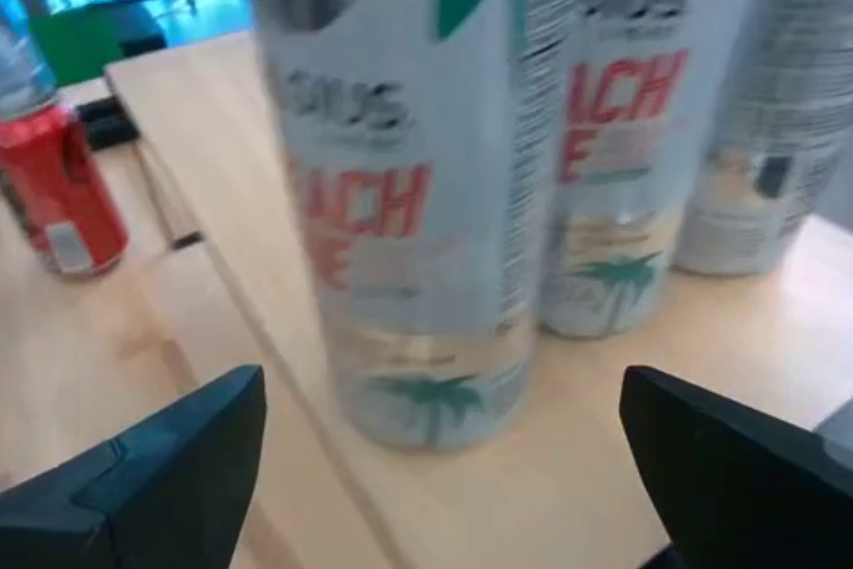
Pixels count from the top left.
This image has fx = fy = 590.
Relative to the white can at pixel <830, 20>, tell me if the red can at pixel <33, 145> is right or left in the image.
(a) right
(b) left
b
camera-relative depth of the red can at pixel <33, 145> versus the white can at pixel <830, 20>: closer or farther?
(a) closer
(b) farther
b
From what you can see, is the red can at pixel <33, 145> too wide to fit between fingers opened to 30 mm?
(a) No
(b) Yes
b
